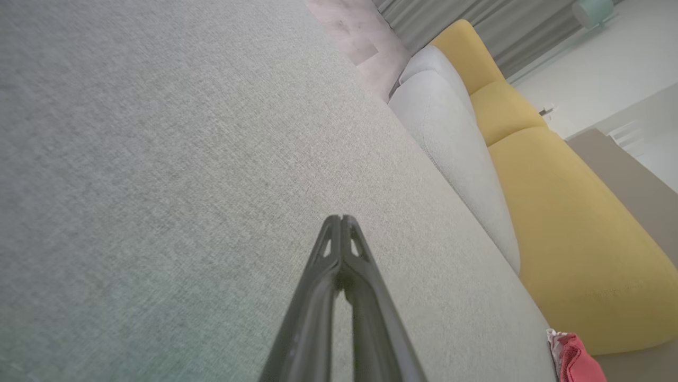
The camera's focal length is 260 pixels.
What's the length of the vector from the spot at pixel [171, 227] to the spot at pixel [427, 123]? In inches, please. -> I get 28.3 inches.
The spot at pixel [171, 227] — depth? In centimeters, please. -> Depth: 12.3 centimeters.
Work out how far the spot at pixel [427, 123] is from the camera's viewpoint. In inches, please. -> Depth: 28.3 inches.
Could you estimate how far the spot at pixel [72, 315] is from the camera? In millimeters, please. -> The camera is 92 millimeters from the spot at pixel [72, 315].
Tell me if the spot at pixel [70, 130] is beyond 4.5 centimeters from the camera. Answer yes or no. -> Yes.
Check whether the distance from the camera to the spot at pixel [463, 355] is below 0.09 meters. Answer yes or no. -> No.
